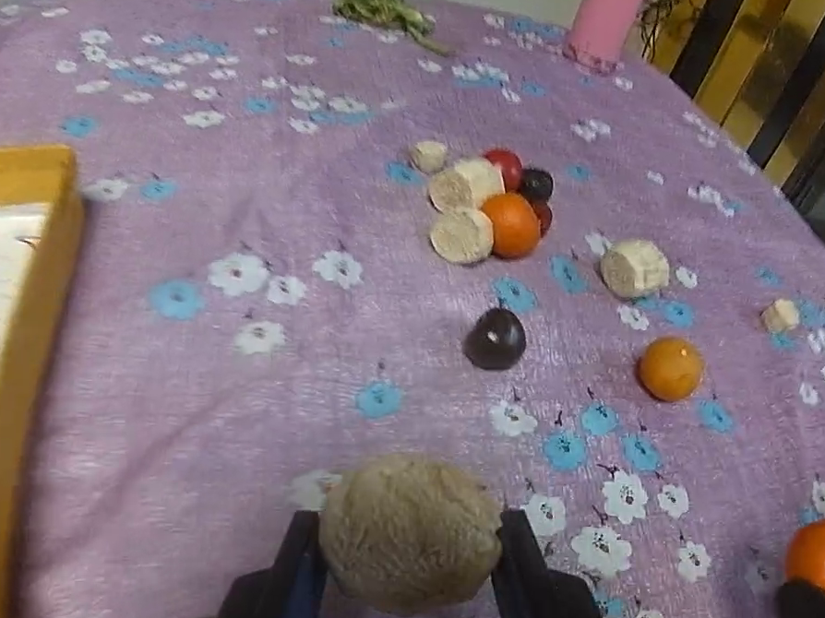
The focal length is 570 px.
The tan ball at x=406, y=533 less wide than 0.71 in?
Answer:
Nope.
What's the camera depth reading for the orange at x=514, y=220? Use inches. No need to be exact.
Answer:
About 11 in.
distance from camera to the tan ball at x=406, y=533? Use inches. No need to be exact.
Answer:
About 4 in.
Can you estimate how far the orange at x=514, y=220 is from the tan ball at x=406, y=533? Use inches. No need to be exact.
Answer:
About 8 in.
